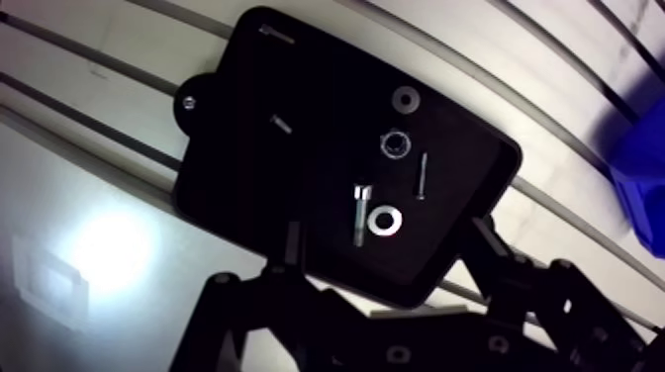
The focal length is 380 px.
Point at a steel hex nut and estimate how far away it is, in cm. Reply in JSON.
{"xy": [395, 144], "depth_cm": 23.6}
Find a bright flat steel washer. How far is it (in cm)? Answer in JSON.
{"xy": [384, 221], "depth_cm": 25.9}
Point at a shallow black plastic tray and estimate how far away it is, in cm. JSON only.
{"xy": [248, 189], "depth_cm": 25.4}
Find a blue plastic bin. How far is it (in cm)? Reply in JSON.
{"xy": [637, 189], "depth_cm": 21.0}
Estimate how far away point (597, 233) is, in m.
0.270
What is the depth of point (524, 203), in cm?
25.7
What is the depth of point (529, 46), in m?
0.211
